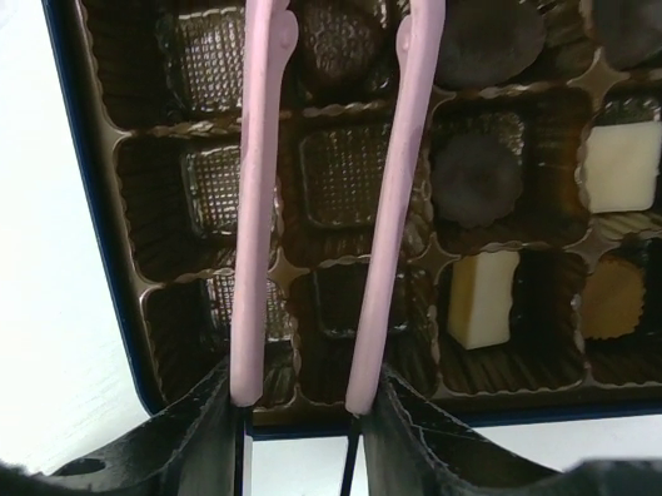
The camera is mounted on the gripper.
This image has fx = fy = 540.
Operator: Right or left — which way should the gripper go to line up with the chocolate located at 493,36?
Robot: Right.
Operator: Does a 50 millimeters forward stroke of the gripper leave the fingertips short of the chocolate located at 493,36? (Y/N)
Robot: Y.
